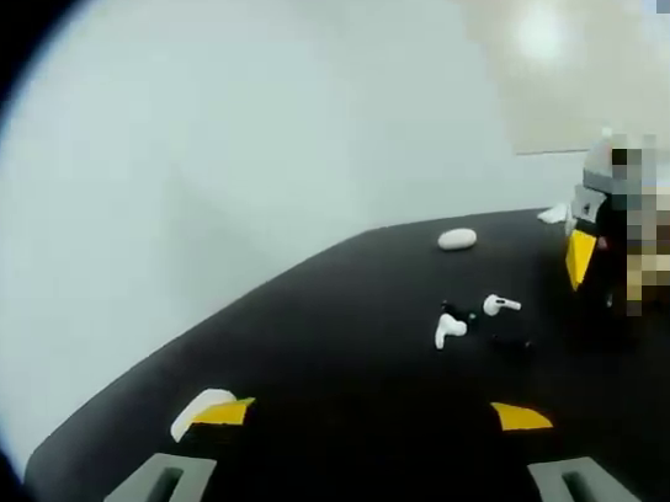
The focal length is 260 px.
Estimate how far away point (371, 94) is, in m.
0.62
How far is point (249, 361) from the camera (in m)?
0.24
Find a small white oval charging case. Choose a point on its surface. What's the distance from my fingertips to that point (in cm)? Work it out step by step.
Where the fingertips would meet: at (369, 387), depth ≈ 12.4 cm
Small white oval charging case: at (457, 239), depth ≈ 38.9 cm
Forward = object depth − fingertip depth = 38.9 − 12.4 = 26.5 cm
Right of the fingertips ≈ 13.1 cm
Down from the fingertips ≈ -12.4 cm
Straight-line distance = √(forward² + right² + down²) = √(26.5² + 13.1² + (-12.4)²) = 32.1 cm
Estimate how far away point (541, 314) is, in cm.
17.9
